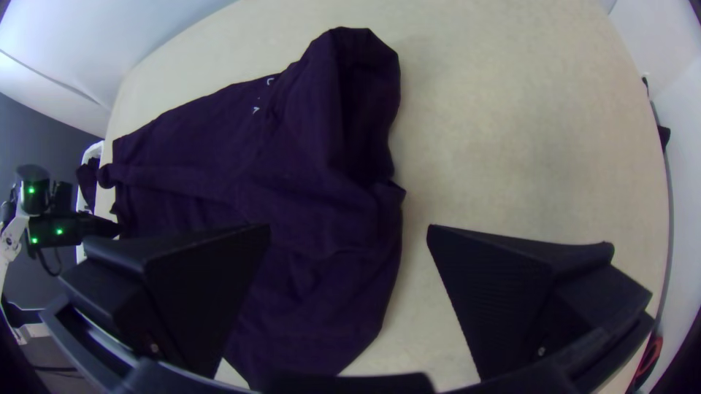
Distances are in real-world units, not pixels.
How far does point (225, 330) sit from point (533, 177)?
24.5 centimetres

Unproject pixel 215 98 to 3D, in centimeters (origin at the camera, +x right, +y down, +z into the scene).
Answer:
(-18.8, -9.7, 30.4)

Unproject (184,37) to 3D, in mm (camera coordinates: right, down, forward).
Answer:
(-377, -295, 418)

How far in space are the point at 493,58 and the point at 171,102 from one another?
505 millimetres

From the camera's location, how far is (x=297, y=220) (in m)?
0.18

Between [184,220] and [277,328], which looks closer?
[277,328]

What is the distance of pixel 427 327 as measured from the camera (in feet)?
0.60

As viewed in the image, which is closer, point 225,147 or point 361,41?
point 361,41

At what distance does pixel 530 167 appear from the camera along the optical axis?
0.19 meters

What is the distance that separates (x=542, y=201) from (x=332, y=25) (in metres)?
0.31

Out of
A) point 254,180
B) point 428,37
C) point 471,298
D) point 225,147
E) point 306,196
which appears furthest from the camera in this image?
point 225,147

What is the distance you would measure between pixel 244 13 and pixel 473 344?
0.51 m

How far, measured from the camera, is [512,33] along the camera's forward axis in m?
0.21

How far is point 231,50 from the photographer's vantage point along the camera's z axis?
33.8 cm

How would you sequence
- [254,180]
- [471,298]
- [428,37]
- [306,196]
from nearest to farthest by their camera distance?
[471,298]
[306,196]
[254,180]
[428,37]

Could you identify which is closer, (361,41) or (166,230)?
(361,41)

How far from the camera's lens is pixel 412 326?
18.6cm

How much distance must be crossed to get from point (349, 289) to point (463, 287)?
0.14m

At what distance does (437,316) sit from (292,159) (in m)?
0.19

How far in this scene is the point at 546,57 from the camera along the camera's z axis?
19.8 cm

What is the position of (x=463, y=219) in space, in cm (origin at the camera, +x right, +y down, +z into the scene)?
(9.6, 4.5, 19.7)

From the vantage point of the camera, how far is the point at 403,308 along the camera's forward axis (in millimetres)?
193

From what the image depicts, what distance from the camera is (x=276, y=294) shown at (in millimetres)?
210
